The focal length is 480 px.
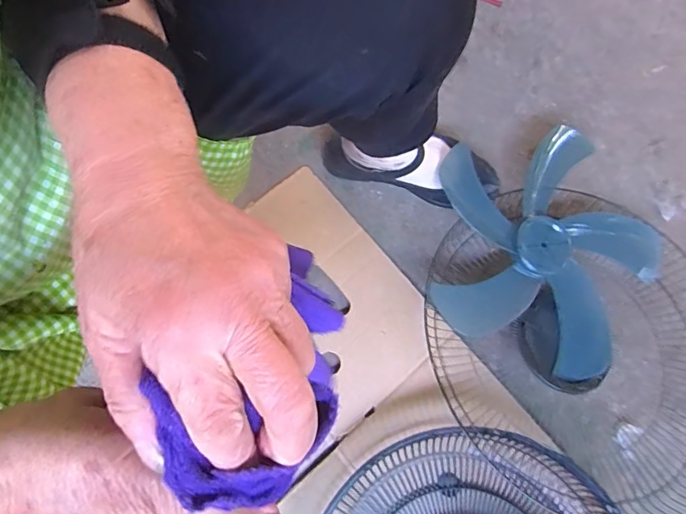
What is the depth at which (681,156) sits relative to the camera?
75.7 cm

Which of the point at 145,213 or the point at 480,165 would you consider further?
the point at 480,165

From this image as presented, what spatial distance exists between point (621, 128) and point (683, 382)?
363 millimetres

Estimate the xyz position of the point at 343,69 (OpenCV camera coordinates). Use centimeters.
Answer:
(0.0, -10.3, 25.5)

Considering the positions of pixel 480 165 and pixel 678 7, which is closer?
pixel 480 165

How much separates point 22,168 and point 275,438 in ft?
0.757

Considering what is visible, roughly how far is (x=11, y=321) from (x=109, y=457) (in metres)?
0.214

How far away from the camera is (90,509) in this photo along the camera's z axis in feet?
0.589

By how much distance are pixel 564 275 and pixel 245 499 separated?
58.5cm

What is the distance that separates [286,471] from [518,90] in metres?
0.716

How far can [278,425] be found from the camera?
0.542 feet

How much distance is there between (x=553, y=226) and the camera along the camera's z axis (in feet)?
2.160

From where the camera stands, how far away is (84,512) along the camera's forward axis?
180 millimetres

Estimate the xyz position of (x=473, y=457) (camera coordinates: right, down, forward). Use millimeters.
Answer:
(158, 247, 635)

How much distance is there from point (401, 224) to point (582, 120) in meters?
0.334

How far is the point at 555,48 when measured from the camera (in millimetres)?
761

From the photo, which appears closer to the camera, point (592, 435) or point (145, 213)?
point (145, 213)

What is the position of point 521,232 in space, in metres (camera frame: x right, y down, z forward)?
(0.233, -0.035, 0.659)

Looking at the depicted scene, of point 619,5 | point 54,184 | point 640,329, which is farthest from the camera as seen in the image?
point 619,5

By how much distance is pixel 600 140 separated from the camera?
748mm

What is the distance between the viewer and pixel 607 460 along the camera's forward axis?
654 mm

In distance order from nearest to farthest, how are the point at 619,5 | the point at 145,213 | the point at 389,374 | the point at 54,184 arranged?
the point at 145,213 < the point at 54,184 < the point at 389,374 < the point at 619,5

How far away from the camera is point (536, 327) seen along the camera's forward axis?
0.655 meters
